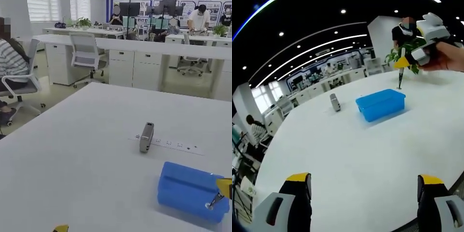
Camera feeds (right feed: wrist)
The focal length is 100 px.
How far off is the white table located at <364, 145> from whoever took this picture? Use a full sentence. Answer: In camera coordinates, the white table located at <364, 145> has a depth of 261 mm.
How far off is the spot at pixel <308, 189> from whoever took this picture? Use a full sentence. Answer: In camera coordinates, the spot at pixel <308, 189> has a depth of 76 mm.
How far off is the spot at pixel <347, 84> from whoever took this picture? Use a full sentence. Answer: In camera coordinates, the spot at pixel <347, 84> has a depth of 1034 mm.
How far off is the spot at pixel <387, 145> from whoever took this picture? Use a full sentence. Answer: In camera coordinates, the spot at pixel <387, 145> has a depth of 230 mm.
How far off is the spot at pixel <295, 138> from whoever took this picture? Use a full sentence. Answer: In camera coordinates, the spot at pixel <295, 138> has a depth of 437 mm.
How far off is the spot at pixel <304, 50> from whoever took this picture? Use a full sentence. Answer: In camera coordinates, the spot at pixel <304, 50> has a depth of 3721 mm.
